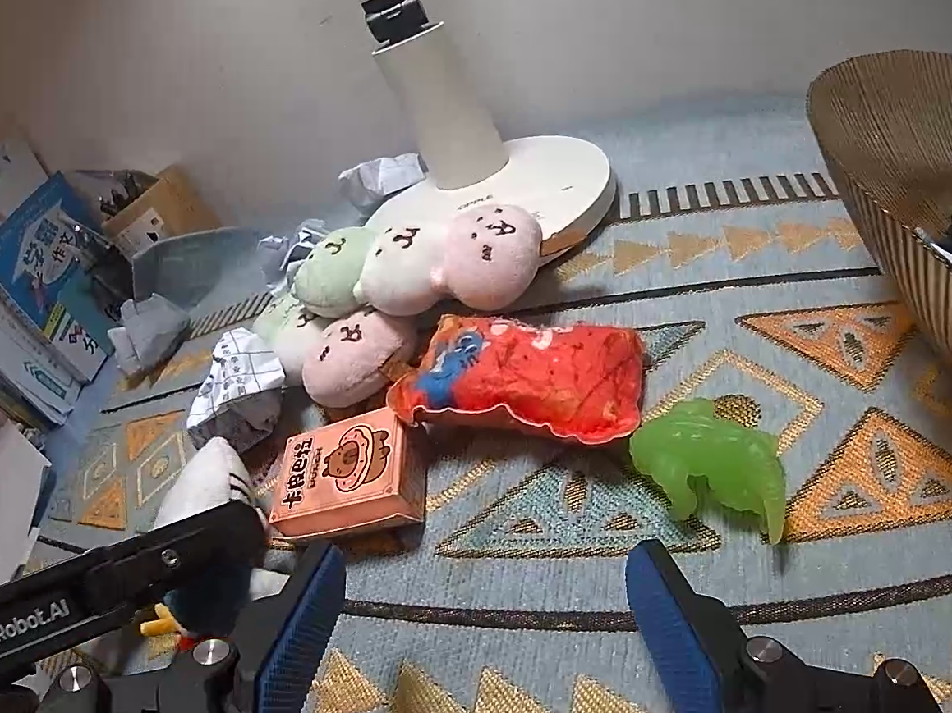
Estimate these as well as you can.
Prompt: Would panning the wrist camera slightly right bring the brown ribbed bowl seen at (889, 185) nearer the image centre?
Response: yes

Prompt: Pushing the green toy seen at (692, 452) from its left side in the image, would it travel toward the middle or the edge of the photo?
Response: the edge

Prompt: Sliding the brown ribbed bowl seen at (889, 185) straight sideways out of the frame, which way is the longer trip, right or left?
Response: left

